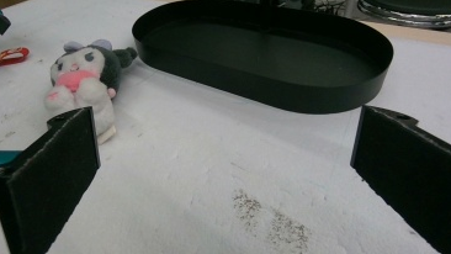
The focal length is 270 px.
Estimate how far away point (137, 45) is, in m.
0.318
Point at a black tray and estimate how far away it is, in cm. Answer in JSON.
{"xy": [328, 90], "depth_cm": 21.5}
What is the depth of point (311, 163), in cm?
19.4
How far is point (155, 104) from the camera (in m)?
0.264
